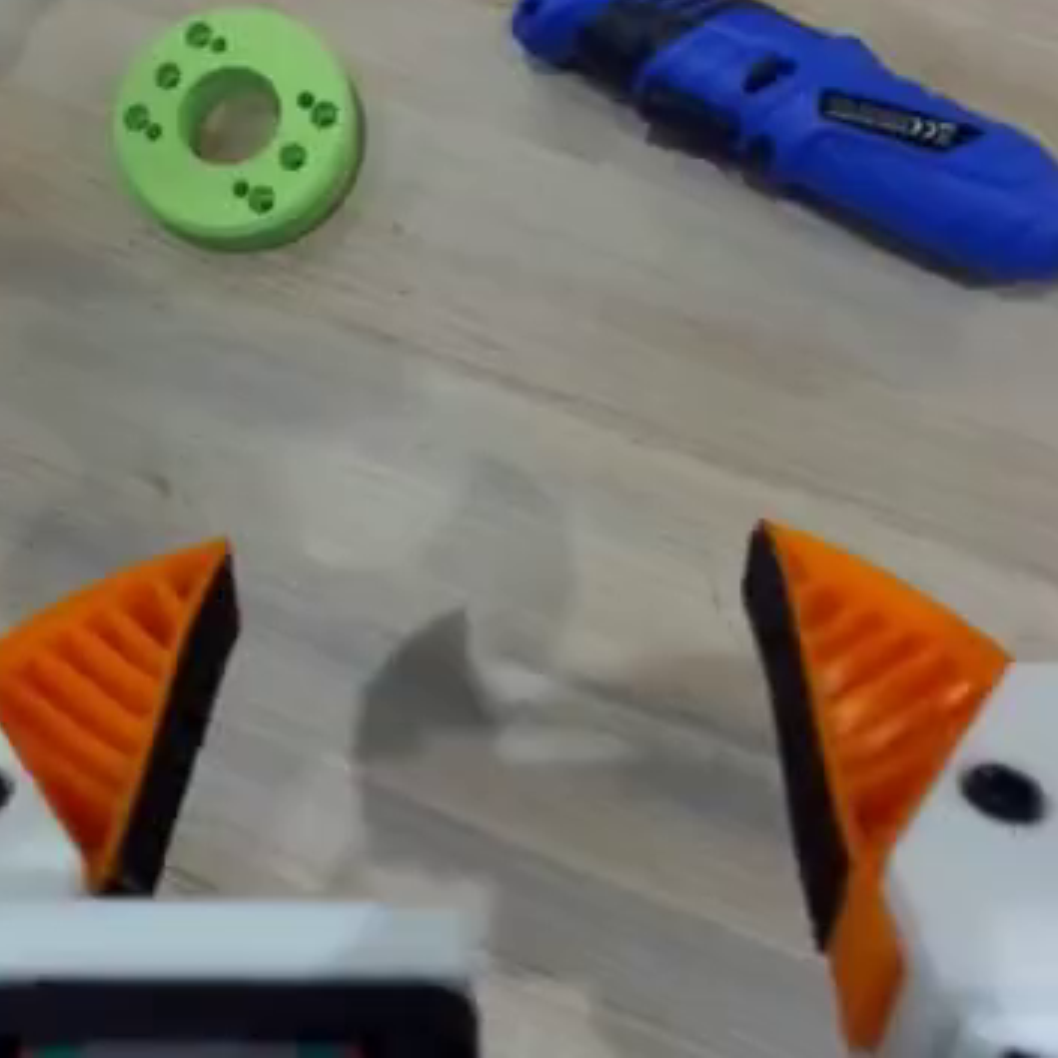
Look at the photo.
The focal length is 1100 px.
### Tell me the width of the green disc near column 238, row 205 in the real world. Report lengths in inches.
3.6 in

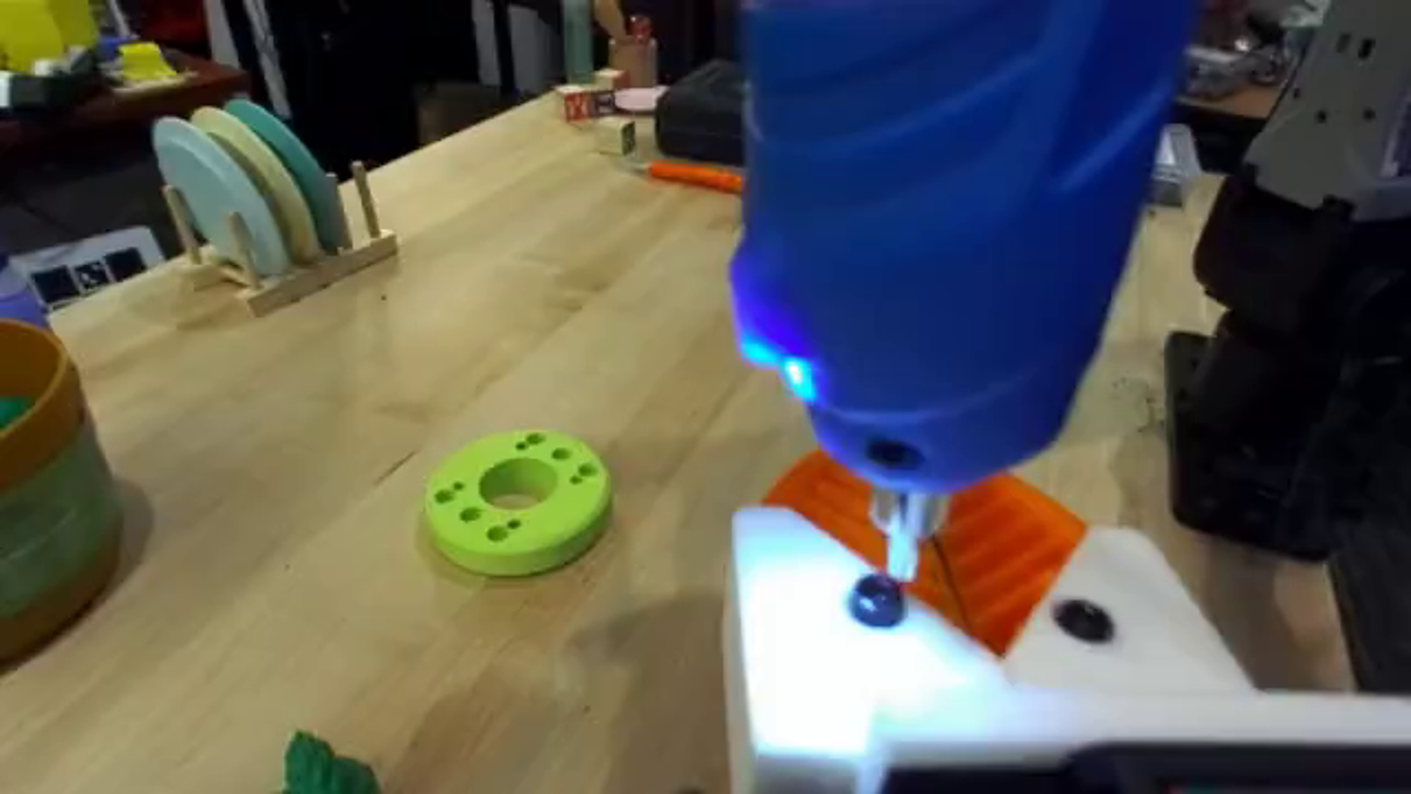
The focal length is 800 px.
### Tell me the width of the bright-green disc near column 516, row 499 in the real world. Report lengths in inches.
3.4 in

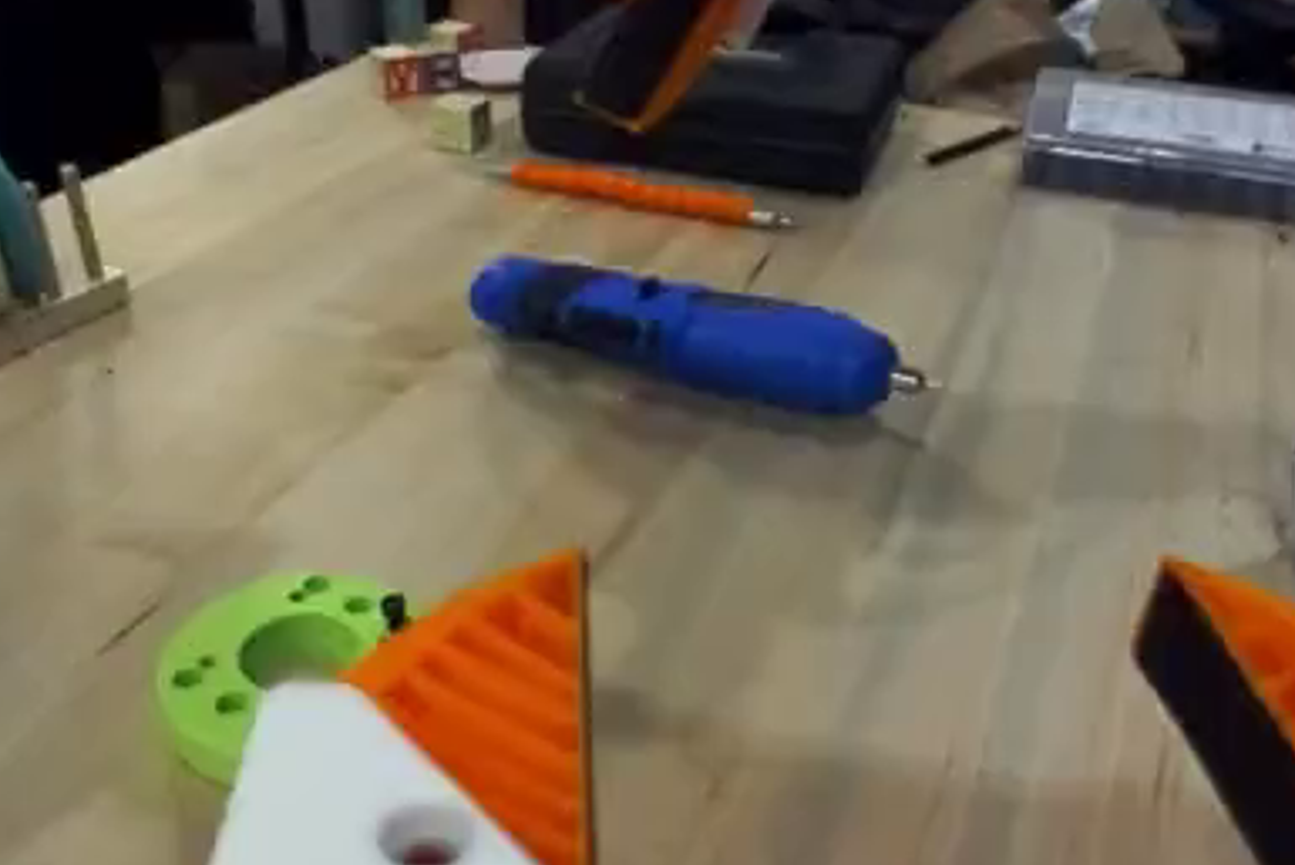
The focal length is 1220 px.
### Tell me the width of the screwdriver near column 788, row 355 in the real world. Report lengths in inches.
1.7 in

